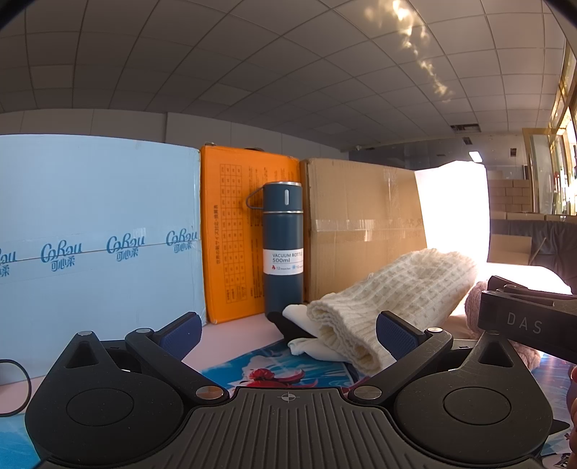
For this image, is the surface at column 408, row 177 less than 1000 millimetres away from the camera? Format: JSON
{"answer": true}
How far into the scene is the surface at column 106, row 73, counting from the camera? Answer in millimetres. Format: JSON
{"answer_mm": 1997}
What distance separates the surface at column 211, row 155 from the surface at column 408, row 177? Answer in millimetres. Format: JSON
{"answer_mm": 435}
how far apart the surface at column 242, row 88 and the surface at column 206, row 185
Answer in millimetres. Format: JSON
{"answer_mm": 3336}
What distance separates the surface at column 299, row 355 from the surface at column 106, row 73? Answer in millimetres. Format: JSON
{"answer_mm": 3373}
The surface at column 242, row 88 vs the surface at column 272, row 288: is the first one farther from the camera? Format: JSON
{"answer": true}
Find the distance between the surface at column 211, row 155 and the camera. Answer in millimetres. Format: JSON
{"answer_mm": 387}
